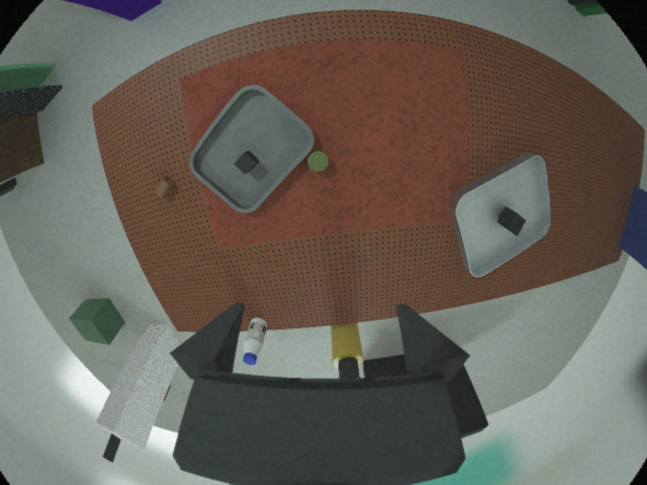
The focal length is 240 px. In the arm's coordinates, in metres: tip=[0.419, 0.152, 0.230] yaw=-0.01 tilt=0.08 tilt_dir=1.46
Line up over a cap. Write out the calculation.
Cap: at (318, 161)
Where the gripper would land: (320, 190)
Offset right in the picture ≈ -0.004 m
Offset up in the picture ≈ 0.054 m
Picture right, in the arm's axes = (cos(yaw), sin(yaw)) = (cos(-0.01), sin(-0.01)) = (1.000, -0.010)
Picture up, in the arm's axes = (-sin(yaw), cos(yaw)) = (0.010, 1.000)
Move = offset right · picture right + offset up · picture up = -0.004 · (1.000, -0.010) + 0.054 · (0.010, 1.000) = (-0.003, 0.054) m
New position = tip + move = (0.419, 0.152) + (-0.003, 0.054) = (0.416, 0.206) m
Distance to move = √((-0.003)² + 0.054²) = 0.054 m
Lined up before moving (within 0.02 m)? 0.054 ≥ 0.02, so no
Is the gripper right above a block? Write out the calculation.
Block: at (246, 162)
Where the gripper would land: (320, 190)
Offset right in the picture ≈ -0.118 m
Offset up in the picture ≈ 0.058 m
Picture right, in the arm's axes = (cos(yaw), sin(yaw)) = (cos(-0.01), sin(-0.01)) = (1.000, -0.010)
Picture up, in the arm's axes = (-sin(yaw), cos(yaw)) = (0.010, 1.000)
Move = offset right · picture right + offset up · picture up = -0.118 · (1.000, -0.010) + 0.058 · (0.010, 1.000) = (-0.117, 0.059) m
New position = tip + move = (0.419, 0.152) + (-0.117, 0.059) = (0.302, 0.211) m
Distance to move = √((-0.117)² + 0.059²) = 0.131 m
Lined up (within 0.02 m)? 0.131 ≥ 0.02, so no
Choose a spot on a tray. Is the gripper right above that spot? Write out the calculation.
Tray: at (256, 135)
Where the gripper would land: (320, 190)
Offset right in the picture ≈ -0.106 m
Offset up in the picture ≈ 0.101 m
Picture right, in the arm's axes = (cos(yaw), sin(yaw)) = (cos(-0.01), sin(-0.01)) = (1.000, -0.010)
Picture up, in the arm's axes = (-sin(yaw), cos(yaw)) = (0.010, 1.000)
Move = offset right · picture right + offset up · picture up = -0.106 · (1.000, -0.010) + 0.101 · (0.010, 1.000) = (-0.105, 0.102) m
New position = tip + move = (0.419, 0.152) + (-0.105, 0.102) = (0.314, 0.254) m
Distance to move = √((-0.105)² + 0.102²) = 0.146 m
Lined up (within 0.02 m)? 0.146 ≥ 0.02, so no
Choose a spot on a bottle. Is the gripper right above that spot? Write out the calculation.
Bottle: at (254, 341)
Where the gripper would land: (320, 190)
Offset right in the picture ≈ -0.145 m
Offset up in the picture ≈ -0.307 m
Picture right, in the arm's axes = (cos(yaw), sin(yaw)) = (cos(-0.01), sin(-0.01)) = (1.000, -0.010)
Picture up, in the arm's axes = (-sin(yaw), cos(yaw)) = (0.010, 1.000)
Move = offset right · picture right + offset up · picture up = -0.145 · (1.000, -0.010) + (-0.307) · (0.010, 1.000) = (-0.148, -0.306) m
New position = tip + move = (0.419, 0.152) + (-0.148, -0.306) = (0.271, -0.154) m
Distance to move = √((-0.148)² + (-0.306)²) = 0.340 m
Lined up (within 0.02 m)? 0.340 ≥ 0.02, so no
